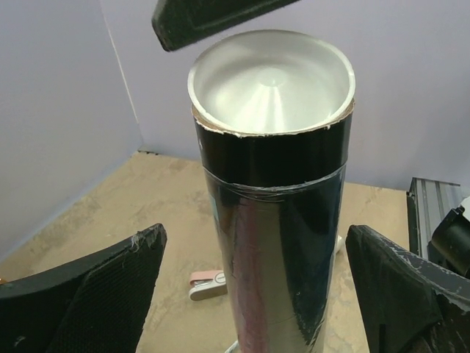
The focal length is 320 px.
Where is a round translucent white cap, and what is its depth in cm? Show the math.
Pixel: (271, 79)
Endpoints: (188, 82), (354, 82)
Size in the image = 354 − 188 = 166 px
Actual size ≈ 6.5 cm
Depth = focal length × actual size ÷ size in the image = 320 × 6.5 ÷ 166 = 12.5 cm
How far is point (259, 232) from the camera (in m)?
0.136
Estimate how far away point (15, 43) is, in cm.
54.7
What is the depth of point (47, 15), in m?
0.594
